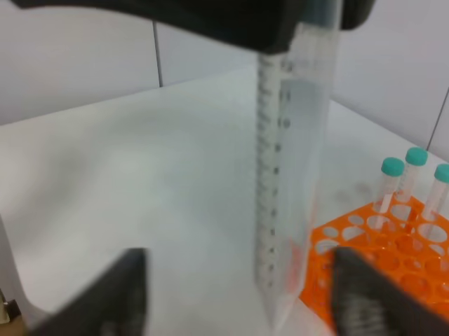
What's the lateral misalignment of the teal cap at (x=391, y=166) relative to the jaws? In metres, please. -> My estimate is 0.169 m to the right.
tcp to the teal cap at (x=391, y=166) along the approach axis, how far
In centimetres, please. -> It's 30.4 cm.
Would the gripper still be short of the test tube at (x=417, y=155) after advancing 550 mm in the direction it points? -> no
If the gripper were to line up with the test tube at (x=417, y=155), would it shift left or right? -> Right, that's it.
